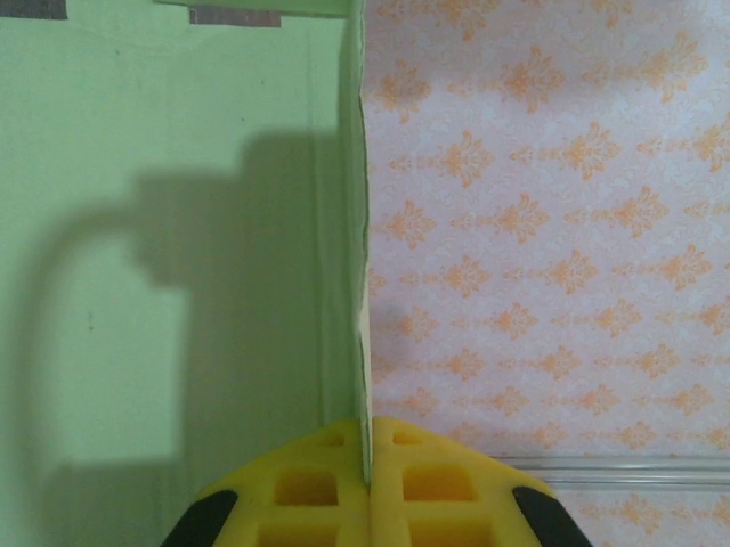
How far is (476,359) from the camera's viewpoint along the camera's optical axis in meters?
0.601

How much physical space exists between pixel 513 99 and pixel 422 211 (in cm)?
14.5

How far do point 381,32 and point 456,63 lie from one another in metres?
0.075

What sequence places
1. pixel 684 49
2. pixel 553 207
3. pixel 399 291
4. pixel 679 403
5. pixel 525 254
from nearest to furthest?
1. pixel 684 49
2. pixel 553 207
3. pixel 525 254
4. pixel 399 291
5. pixel 679 403

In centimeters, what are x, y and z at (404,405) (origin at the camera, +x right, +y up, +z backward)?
(5.1, -20.0, -65.7)

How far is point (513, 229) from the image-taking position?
498 mm

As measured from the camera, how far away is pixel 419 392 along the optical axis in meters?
0.642

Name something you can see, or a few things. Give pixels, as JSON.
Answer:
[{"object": "upright panel", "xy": [172, 228]}]

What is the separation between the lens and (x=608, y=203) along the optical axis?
47.4 cm

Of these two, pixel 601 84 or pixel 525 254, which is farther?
pixel 525 254

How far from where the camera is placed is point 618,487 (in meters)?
0.650

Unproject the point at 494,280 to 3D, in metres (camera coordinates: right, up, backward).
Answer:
(0.150, -0.013, -0.535)

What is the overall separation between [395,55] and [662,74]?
246mm

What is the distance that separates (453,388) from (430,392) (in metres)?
0.034

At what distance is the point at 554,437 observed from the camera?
66.6 centimetres

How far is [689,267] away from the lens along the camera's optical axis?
50.5 cm

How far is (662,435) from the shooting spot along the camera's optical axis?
645 millimetres

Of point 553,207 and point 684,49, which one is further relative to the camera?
point 553,207
